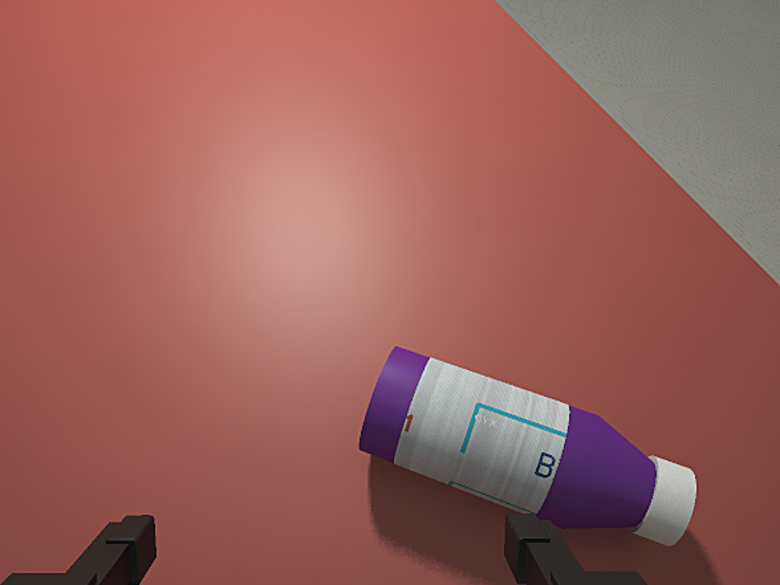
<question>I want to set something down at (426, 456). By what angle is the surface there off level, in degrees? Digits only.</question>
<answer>61</answer>
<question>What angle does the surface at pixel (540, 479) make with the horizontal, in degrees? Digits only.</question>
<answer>40</answer>
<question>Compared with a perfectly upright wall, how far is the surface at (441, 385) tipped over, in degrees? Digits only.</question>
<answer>77</answer>
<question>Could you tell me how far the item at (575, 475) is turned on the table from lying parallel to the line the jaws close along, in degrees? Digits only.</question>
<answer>22</answer>
